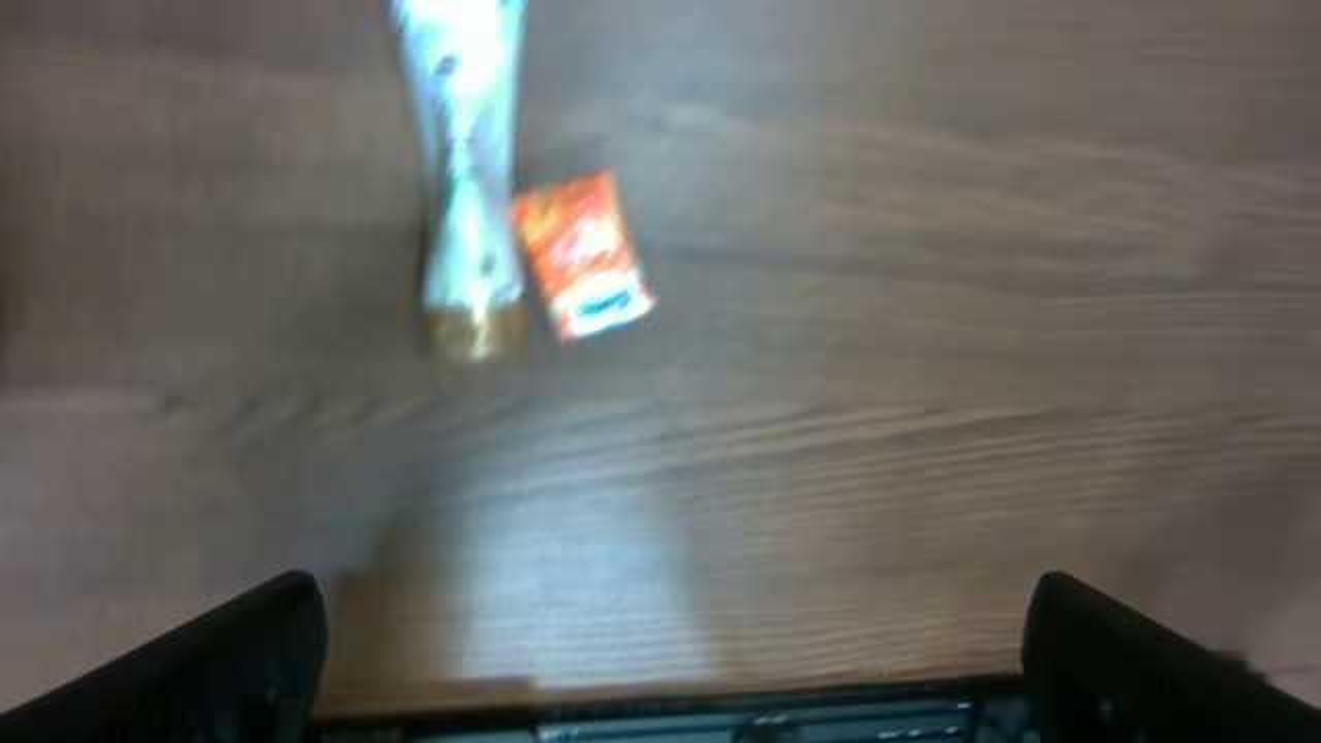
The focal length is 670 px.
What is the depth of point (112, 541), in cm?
35.8
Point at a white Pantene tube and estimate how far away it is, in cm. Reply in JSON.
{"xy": [461, 34], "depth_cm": 28.3}
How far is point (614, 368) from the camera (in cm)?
37.9
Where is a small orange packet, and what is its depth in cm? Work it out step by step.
Position in the image: (589, 271)
Opposite edges: (559, 186), (608, 328)
Apparent size = sqrt((608 - 559)**2 + (328 - 186)**2) = 150 px
True size ~ 7.4 cm
Depth = focal length * true size / apparent size = 670 * 7.4 / 150 = 33.1 cm
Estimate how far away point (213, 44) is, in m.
0.306
